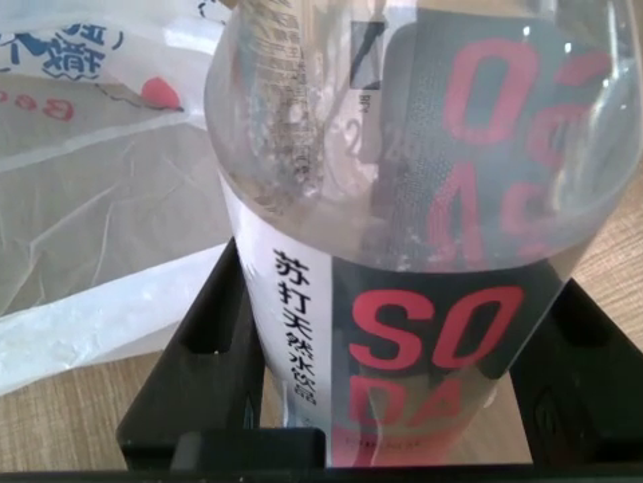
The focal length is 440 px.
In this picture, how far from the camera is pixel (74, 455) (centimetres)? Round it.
19 centimetres.

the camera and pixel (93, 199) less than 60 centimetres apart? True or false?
True.

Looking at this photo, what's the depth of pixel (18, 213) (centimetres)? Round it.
24 centimetres.

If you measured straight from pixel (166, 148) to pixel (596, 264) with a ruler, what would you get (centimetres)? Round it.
31 centimetres.

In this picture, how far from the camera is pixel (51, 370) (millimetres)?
164 millimetres.

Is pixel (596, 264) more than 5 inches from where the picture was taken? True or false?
True.

